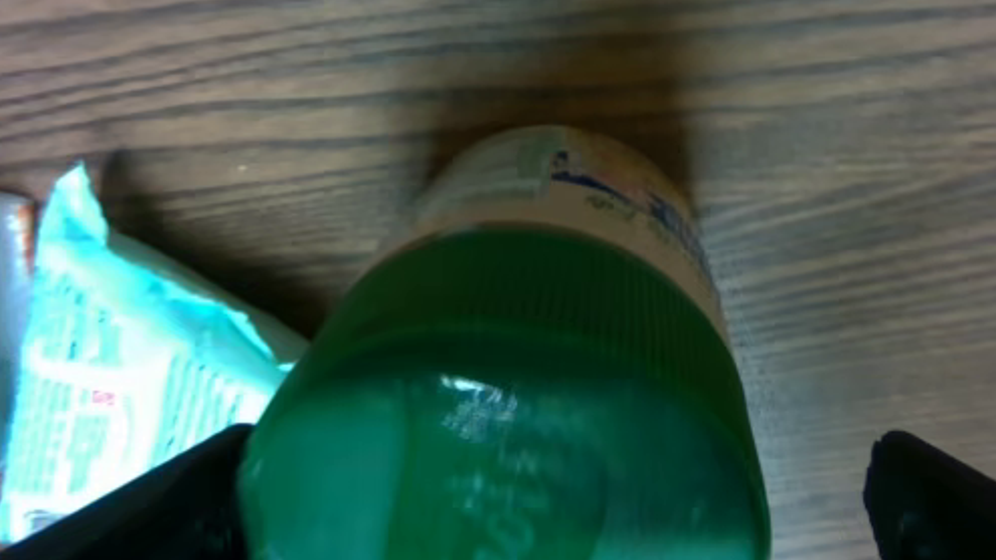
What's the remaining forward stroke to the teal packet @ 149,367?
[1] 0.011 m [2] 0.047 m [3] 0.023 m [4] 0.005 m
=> [2] 0.047 m
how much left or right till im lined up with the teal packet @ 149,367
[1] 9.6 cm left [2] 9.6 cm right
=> [1] 9.6 cm left
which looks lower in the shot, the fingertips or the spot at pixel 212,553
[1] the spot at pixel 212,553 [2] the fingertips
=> [1] the spot at pixel 212,553
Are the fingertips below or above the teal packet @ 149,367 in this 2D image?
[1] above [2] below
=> [2] below
